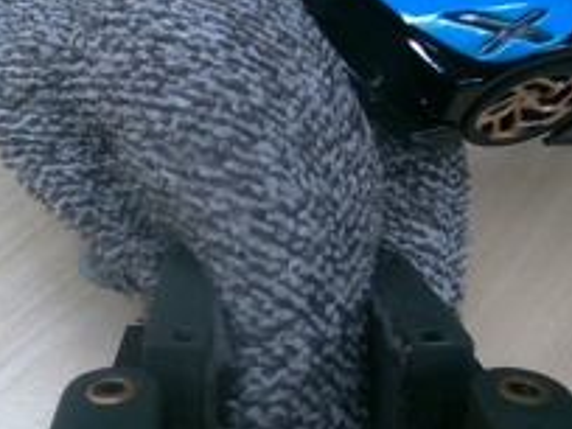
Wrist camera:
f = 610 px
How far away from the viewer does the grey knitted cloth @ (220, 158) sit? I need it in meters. about 0.078 m
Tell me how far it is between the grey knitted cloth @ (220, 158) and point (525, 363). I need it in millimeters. about 129 mm
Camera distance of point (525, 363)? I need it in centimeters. about 17.2 cm
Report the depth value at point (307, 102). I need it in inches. about 3.2 in
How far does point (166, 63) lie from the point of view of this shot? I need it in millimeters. about 79 mm
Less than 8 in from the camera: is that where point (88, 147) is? yes
